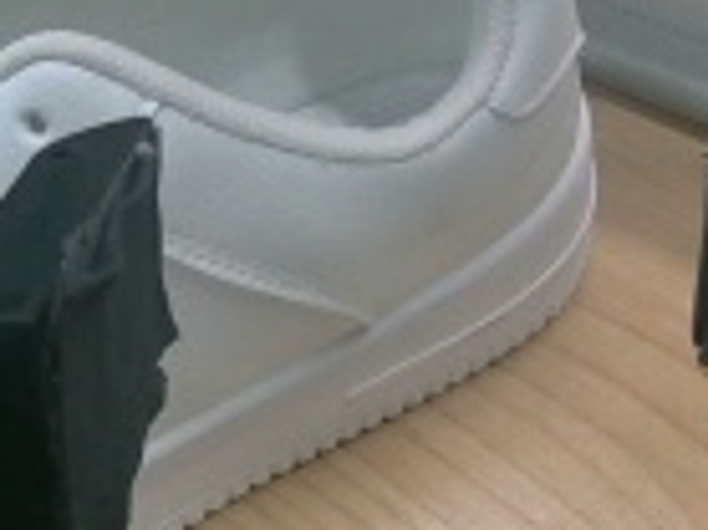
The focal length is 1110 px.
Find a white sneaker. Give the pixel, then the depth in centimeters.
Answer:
[231, 160], 17.6 centimeters

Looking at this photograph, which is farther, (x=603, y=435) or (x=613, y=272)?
(x=613, y=272)

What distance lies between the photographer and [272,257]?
187 mm

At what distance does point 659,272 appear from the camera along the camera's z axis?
26.0cm

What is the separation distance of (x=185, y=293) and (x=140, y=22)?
2.76 inches

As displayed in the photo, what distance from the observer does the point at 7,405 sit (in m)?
0.07

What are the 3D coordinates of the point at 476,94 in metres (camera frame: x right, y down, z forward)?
(0.021, -0.030, 0.193)

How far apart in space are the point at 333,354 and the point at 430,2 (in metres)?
0.08

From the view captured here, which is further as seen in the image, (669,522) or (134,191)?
(669,522)

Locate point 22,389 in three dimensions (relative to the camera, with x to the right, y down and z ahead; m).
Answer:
(-0.022, 0.008, 0.073)

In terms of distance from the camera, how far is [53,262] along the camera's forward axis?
3.11 inches

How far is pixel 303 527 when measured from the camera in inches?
8.99

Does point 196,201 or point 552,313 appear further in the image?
point 552,313

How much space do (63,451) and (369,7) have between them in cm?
18.1

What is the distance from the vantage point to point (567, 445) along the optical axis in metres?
0.23

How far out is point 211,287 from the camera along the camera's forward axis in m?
0.18

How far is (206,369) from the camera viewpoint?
7.71 inches

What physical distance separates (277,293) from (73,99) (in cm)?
4.9
